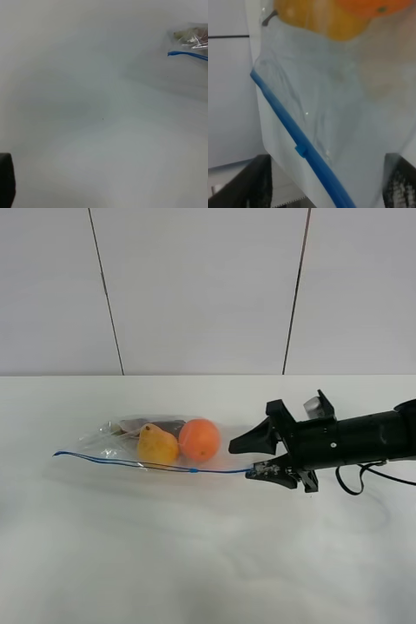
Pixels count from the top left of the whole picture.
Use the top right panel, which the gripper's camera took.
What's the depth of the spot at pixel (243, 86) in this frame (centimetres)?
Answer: 75.7cm
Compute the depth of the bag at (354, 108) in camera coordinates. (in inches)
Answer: 11.1in
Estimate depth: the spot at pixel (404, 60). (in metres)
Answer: 0.204m
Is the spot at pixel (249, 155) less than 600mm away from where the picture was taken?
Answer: no
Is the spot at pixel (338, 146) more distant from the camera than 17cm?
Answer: yes
